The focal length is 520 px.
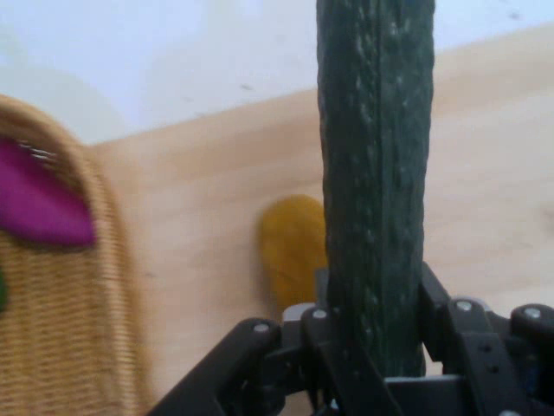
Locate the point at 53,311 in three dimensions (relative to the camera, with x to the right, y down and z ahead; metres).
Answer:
(-0.145, 0.068, 0.342)

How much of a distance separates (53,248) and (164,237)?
79mm

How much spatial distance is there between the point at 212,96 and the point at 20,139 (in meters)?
0.13

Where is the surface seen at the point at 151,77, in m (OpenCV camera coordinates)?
(-0.092, -0.094, 0.381)

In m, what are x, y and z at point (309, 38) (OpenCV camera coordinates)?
(0.022, -0.118, 0.368)

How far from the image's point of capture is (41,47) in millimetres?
402

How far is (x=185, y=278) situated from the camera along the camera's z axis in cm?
32.9

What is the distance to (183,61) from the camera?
0.38 meters

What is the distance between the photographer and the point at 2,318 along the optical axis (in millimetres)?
347

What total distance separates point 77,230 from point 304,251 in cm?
14.9

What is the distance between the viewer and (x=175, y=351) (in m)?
0.32

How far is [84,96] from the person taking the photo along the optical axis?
15.22 inches

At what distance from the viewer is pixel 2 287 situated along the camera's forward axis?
0.34 metres

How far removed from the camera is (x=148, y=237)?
33.8 centimetres

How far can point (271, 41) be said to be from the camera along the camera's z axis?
37.2 cm

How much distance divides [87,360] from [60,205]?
0.10 metres

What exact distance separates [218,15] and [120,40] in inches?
2.99

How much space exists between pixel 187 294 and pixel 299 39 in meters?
0.19
